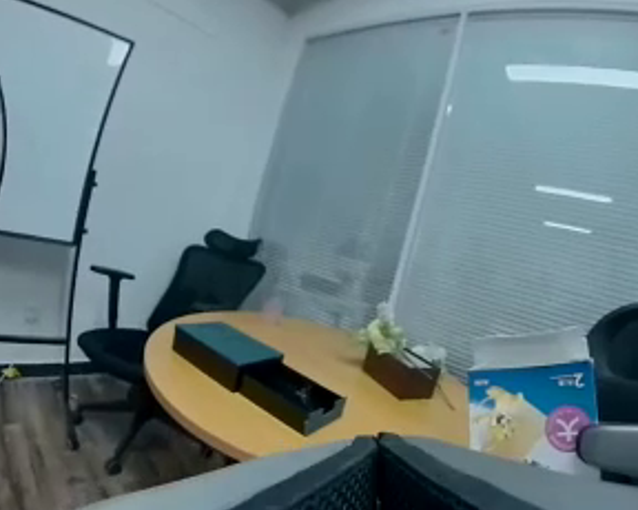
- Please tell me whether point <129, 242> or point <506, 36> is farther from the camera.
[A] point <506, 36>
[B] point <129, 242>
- [B]
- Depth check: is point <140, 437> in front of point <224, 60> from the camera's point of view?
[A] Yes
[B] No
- [A]
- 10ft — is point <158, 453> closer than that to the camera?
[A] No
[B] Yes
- [B]
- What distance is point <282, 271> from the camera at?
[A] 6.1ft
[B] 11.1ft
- [A]
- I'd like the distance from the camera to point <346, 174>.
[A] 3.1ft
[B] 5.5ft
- [B]
